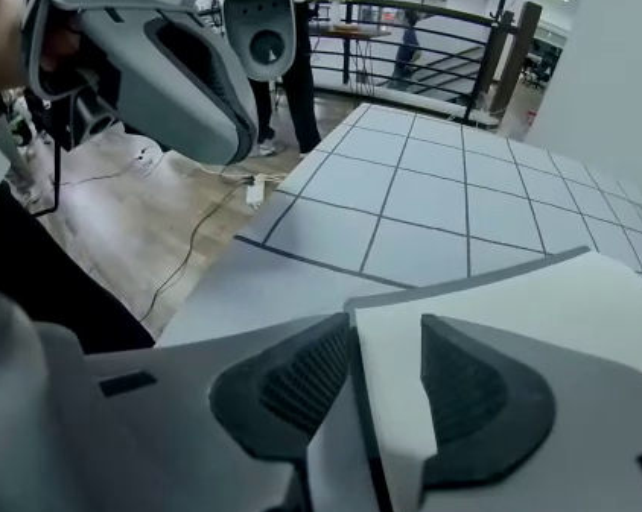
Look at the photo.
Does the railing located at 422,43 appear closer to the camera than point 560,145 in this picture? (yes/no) no
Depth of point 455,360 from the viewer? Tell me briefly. In this image, the depth of point 455,360 is roughly 8 centimeters.
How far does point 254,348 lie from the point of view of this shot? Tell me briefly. Measured from the camera, point 254,348 is 8 centimeters away.
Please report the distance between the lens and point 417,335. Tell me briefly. The estimated depth of point 417,335 from the camera is 12 centimeters.
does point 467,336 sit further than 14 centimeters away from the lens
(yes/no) no
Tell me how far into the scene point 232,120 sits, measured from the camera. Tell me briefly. The z-distance from the camera to point 232,120 is 10 centimeters.
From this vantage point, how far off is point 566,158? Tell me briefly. In this image, the depth of point 566,158 is roughly 19 centimeters.
